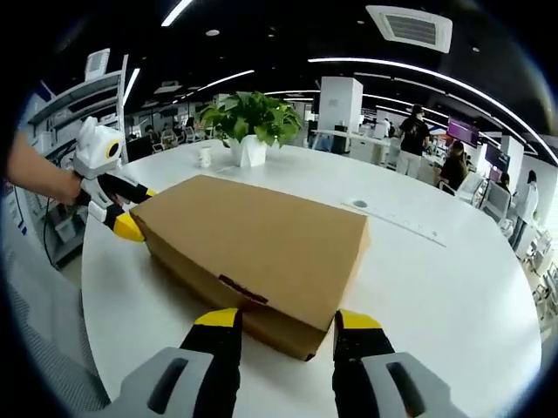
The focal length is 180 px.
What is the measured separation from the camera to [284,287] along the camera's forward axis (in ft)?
0.363

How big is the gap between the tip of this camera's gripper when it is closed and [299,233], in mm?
56

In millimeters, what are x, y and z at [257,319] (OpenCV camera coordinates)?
(-21, 68, 120)

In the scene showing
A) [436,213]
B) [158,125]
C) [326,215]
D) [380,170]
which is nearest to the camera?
[326,215]

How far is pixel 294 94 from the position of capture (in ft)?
17.187

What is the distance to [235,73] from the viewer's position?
4.026 metres

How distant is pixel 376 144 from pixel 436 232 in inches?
114.09

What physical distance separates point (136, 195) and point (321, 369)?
13.86 inches

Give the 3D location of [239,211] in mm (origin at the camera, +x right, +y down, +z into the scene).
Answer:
(-47, -14, 183)

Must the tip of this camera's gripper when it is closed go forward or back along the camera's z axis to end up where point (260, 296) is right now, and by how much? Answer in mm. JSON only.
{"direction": "back", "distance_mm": 23}

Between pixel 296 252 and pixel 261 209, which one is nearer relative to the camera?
pixel 296 252

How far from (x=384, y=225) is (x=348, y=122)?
5.268 metres

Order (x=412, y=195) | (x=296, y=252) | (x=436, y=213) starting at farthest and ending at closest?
(x=412, y=195) → (x=436, y=213) → (x=296, y=252)

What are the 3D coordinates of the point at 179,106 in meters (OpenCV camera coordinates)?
(-3.858, -4.270, 4.804)

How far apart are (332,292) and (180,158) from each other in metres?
1.153

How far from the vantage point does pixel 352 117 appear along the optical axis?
445.5 cm

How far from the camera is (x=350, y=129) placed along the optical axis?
4.550 metres

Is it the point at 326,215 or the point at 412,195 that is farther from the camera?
the point at 412,195

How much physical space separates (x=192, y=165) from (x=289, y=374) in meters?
0.865

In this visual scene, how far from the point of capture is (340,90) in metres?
4.128

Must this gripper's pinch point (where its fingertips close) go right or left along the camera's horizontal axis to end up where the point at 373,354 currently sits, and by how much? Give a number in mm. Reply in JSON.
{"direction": "right", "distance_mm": 26}

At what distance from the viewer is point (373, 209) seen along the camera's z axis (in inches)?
16.83

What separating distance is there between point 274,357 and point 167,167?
927mm

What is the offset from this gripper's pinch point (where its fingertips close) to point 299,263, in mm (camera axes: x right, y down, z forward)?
(-2, -28, 1)

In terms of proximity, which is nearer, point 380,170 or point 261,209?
point 261,209

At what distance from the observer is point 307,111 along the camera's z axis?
17.608 feet

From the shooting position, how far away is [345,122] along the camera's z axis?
178.24 inches
